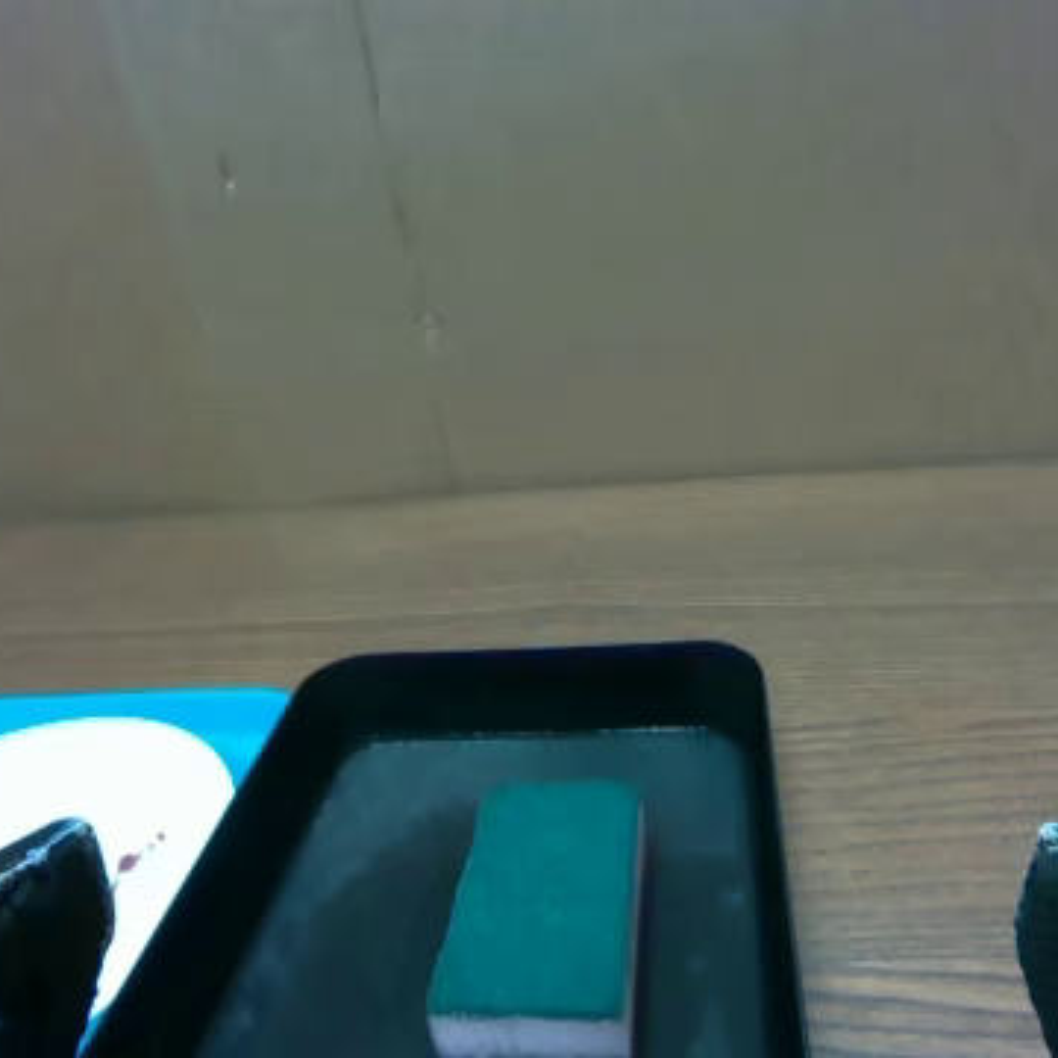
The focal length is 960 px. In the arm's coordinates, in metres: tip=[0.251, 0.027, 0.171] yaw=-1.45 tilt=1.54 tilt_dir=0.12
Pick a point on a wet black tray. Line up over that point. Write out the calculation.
Wet black tray: pixel (283, 971)
Spot straight below the gripper: below the image
Offset right in the image ≈ -0.115 m
Offset up in the image ≈ 0.144 m
Image right, in the arm's axes = (cos(yaw), sin(yaw)) = (cos(-1.45), sin(-1.45)) = (0.121, -0.993)
Image up, in the arm's axes = (-sin(yaw), cos(yaw)) = (0.993, 0.121)
Move = offset right × image right + offset up × image up = -0.115 × (0.121, -0.993) + 0.144 × (0.993, 0.121) = (0.129, 0.132) m
Goal = tip + move = (0.251, 0.027) + (0.129, 0.132) = (0.380, 0.159) m
Distance to move = √(0.129² + 0.132²) = 0.185 m
Lined up before moving (within 0.02 m)? 0.185 ≥ 0.02, so no
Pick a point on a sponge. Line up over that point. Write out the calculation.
Sponge: pixel (530, 985)
Spot straight below the gripper: below the image
Offset right in the image ≈ -0.027 m
Offset up in the image ≈ 0.108 m
Image right, in the arm's axes = (cos(yaw), sin(yaw)) = (cos(-1.45), sin(-1.45)) = (0.121, -0.993)
Image up, in the arm's axes = (-sin(yaw), cos(yaw)) = (0.993, 0.121)
Move = offset right × image right + offset up × image up = -0.027 × (0.121, -0.993) + 0.108 × (0.993, 0.121) = (0.104, 0.040) m
Goal = tip + move = (0.251, 0.027) + (0.104, 0.040) = (0.355, 0.067) m
Distance to move = √(0.104² + 0.040²) = 0.111 m
Lined up before moving (within 0.02 m)? 0.111 ≥ 0.02, so no
